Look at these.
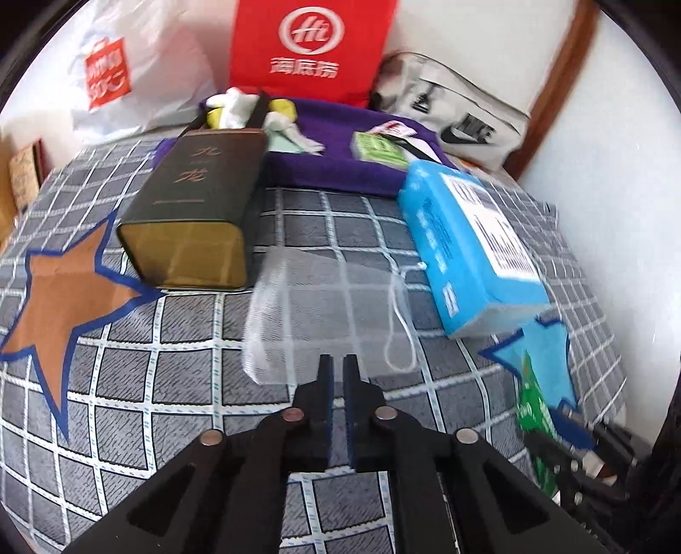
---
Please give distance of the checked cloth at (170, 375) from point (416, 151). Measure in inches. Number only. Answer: 13.4
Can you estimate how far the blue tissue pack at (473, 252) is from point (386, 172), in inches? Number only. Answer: 4.9
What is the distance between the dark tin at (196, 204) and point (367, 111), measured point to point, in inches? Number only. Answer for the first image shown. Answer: 14.0
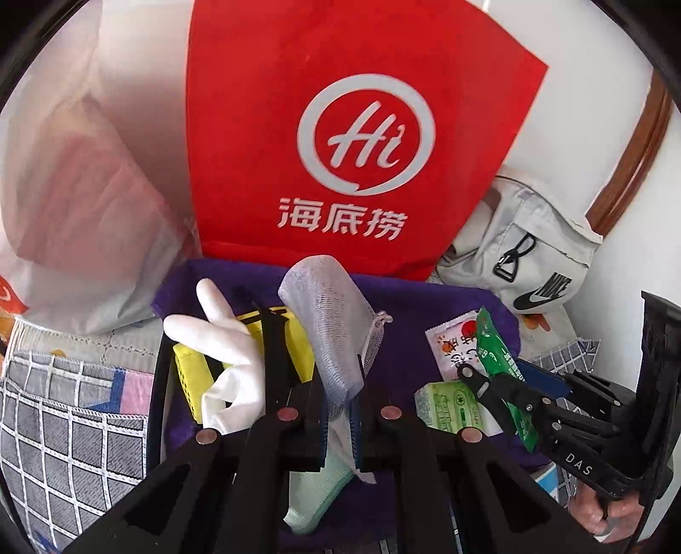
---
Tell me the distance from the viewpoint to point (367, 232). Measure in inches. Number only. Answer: 7.9
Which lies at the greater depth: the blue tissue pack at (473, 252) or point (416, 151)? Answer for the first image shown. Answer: point (416, 151)
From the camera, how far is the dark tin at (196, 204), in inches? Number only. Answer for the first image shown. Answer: 4.5
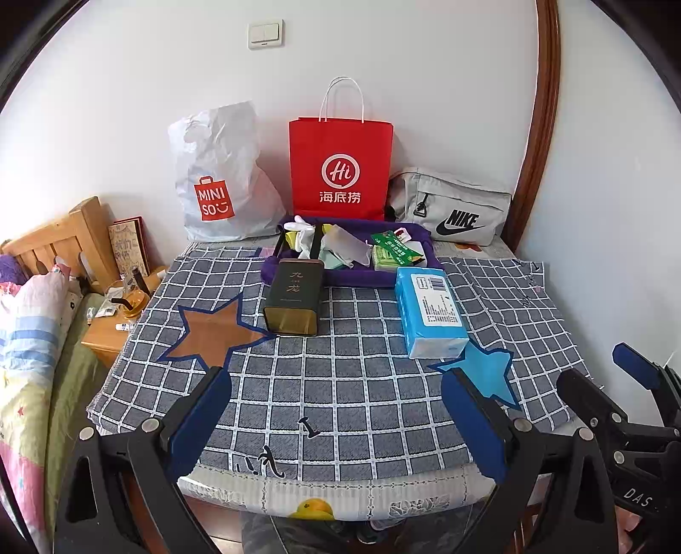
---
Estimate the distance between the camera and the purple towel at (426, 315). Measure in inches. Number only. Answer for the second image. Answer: 10.2
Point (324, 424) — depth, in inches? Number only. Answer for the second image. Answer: 3.0
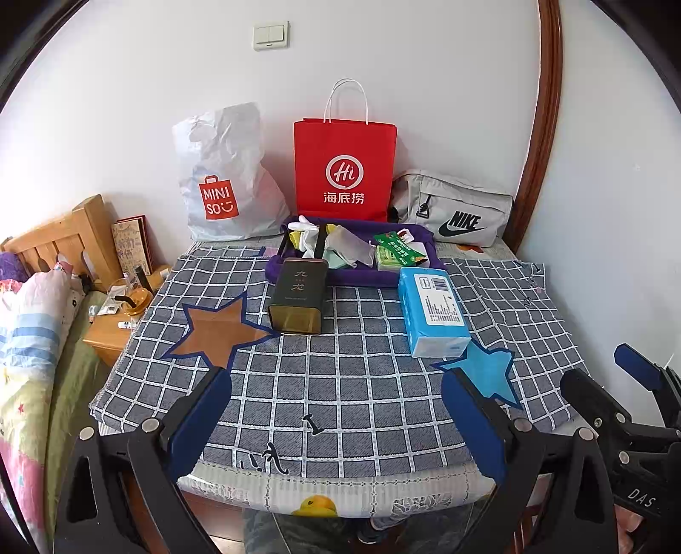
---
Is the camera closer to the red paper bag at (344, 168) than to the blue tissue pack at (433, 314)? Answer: no
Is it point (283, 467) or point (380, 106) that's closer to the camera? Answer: point (283, 467)
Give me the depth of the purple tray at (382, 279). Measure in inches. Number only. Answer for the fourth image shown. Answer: 18.9
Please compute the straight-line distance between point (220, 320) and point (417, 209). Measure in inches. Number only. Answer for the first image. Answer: 7.2
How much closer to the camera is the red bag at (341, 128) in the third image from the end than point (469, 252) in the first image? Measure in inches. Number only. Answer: 1.1
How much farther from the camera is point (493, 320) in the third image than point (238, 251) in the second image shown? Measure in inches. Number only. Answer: 8.7
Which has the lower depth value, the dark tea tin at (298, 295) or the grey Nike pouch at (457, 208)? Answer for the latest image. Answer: dark tea tin
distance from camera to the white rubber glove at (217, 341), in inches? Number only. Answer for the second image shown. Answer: 5.6
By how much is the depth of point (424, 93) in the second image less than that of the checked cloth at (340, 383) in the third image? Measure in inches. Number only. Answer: 9.2
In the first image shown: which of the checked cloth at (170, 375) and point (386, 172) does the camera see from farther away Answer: point (386, 172)
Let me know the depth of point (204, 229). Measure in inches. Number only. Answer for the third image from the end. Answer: 7.2
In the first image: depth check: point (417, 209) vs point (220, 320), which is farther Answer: point (417, 209)
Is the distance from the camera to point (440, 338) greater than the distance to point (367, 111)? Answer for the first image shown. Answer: no
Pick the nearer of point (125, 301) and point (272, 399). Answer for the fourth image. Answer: point (272, 399)
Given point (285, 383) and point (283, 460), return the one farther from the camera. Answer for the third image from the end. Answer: point (285, 383)
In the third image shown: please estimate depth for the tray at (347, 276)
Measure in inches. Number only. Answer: 18.7
